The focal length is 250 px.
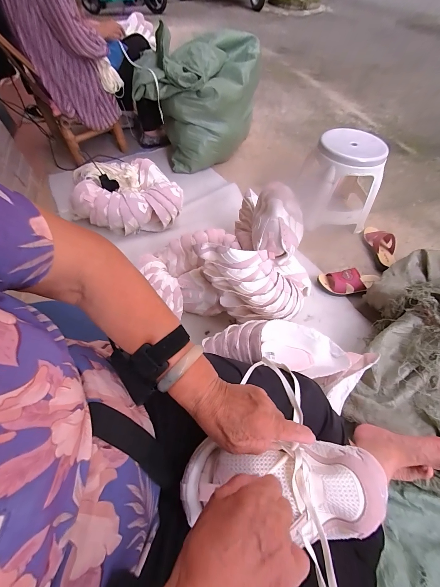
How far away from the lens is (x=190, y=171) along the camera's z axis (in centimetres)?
132.0

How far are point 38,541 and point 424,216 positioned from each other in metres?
1.56

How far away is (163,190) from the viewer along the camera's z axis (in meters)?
0.98

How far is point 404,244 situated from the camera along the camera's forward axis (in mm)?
1088

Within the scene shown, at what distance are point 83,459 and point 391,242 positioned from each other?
1.18 metres

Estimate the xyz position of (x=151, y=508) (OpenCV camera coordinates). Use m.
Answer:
(-0.076, 0.239, 0.283)

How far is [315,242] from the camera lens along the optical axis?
1.10 meters

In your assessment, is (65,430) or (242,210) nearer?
(65,430)

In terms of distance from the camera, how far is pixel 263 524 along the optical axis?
0.645 ft

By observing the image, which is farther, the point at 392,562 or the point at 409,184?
the point at 409,184

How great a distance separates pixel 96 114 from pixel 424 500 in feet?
5.85

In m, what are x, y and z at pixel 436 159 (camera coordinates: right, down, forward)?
(1.257, -0.775, 1.471)

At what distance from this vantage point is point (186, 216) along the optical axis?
3.723ft

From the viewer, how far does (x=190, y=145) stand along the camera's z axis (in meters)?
1.24

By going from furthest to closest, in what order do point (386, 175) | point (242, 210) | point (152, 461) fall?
point (386, 175), point (242, 210), point (152, 461)

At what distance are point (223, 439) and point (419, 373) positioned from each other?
67.2cm

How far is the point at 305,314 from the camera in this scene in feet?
2.81

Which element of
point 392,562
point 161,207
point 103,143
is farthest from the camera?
point 103,143

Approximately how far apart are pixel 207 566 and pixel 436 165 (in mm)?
1997

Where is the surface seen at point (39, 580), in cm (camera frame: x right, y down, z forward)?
(-11.0, 17.5, 15.5)

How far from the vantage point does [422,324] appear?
681mm

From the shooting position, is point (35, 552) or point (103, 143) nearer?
point (35, 552)

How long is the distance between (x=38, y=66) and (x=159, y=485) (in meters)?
1.51
